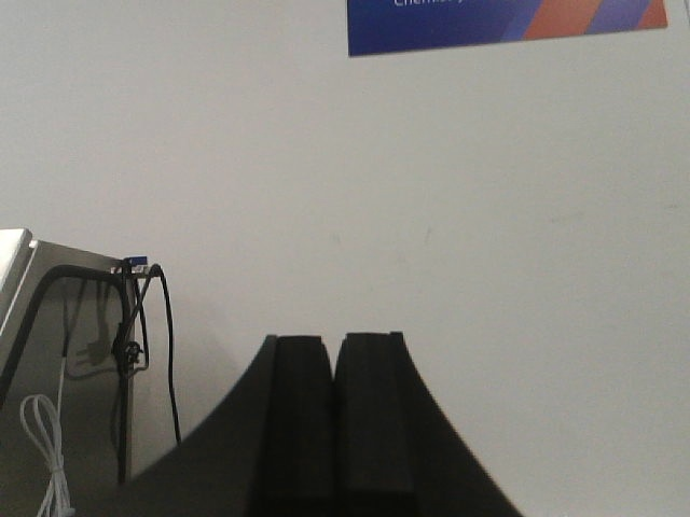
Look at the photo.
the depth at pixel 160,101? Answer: 42.1 inches
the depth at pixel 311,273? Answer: 38.2 inches
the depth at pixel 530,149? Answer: 37.8 inches
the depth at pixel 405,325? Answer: 36.5 inches
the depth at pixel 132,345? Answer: 27.9 inches
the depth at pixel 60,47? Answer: 42.4 inches
